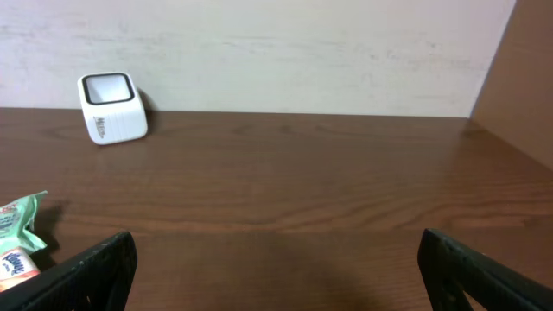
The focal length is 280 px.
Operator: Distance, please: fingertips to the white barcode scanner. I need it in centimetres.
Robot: 43.6
